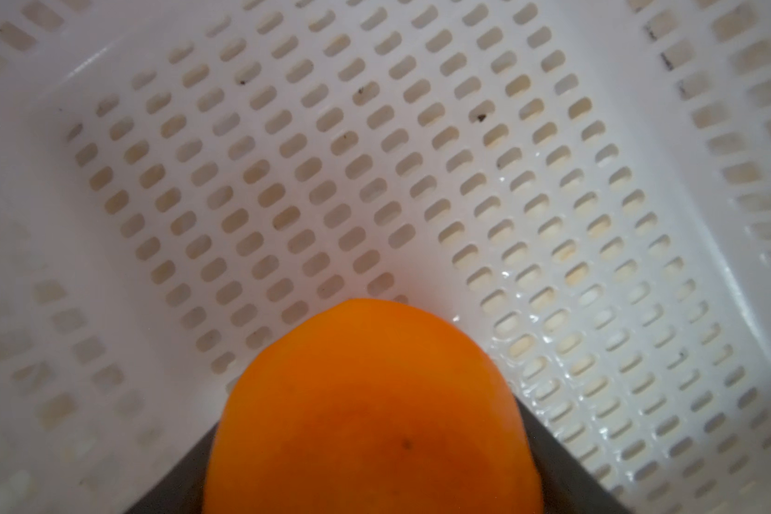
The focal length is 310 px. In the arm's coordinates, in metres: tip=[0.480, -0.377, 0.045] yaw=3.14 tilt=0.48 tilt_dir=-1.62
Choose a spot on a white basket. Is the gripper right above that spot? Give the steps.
White basket: pixel (514, 145)
Going straight down, the gripper lands at: (374, 377)
Error right in the picture ~ 0.052 m
Error up in the picture ~ 0.080 m
Picture right, in the arm's axes = (cos(yaw), sin(yaw)) = (cos(3.14), sin(3.14)) = (-1.000, 0.002)
Picture up, in the arm's axes = (-sin(yaw), cos(yaw)) = (-0.002, -1.000)
Move = error right * picture right + error up * picture up = 0.052 * (-1.000, 0.002) + 0.080 * (-0.002, -1.000) = (-0.052, -0.080) m
New position = tip + move = (0.480, -0.377) + (-0.052, -0.080) = (0.428, -0.457) m
Length of the move = sqrt((-0.052)**2 + (-0.080)**2) = 0.095 m
Lined up (within 0.02 m)? 0.095 >= 0.02, so no
